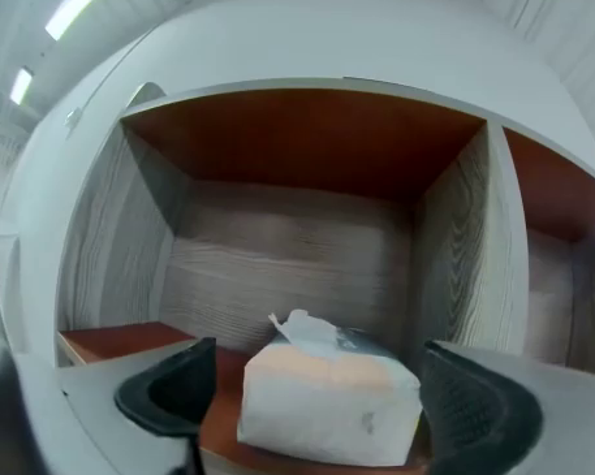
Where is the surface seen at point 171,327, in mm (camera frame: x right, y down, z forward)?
(-166, 115, 219)

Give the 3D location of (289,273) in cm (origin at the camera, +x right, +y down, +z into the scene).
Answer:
(-0.9, 3.9, 20.8)

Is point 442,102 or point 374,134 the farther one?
point 374,134

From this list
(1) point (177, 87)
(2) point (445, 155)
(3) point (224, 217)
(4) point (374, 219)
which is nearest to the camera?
(2) point (445, 155)

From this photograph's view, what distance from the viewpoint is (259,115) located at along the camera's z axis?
0.136m

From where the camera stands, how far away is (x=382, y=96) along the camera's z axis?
0.324 feet

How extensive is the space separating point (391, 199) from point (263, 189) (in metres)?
0.152

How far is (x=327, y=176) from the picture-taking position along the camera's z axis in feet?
0.654

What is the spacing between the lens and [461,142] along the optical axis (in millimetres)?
106

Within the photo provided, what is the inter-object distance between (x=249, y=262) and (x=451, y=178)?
21.2 cm

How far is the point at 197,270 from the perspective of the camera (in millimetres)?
228

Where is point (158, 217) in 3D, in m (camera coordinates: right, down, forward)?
(-0.172, -0.026, 0.217)

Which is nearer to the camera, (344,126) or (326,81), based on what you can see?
(326,81)

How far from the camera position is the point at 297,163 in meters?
0.188

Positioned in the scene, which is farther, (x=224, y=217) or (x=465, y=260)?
(x=224, y=217)

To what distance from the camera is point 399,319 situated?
18.3 centimetres

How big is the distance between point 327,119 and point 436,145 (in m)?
0.083

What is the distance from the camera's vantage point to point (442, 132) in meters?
0.106

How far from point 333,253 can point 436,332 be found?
4.85 inches

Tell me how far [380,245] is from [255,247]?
139mm

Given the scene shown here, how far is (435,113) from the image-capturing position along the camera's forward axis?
3.77 inches

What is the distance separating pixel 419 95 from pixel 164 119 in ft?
0.655

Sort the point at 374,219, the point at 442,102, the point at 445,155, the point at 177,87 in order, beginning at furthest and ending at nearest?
1. the point at 177,87
2. the point at 374,219
3. the point at 445,155
4. the point at 442,102
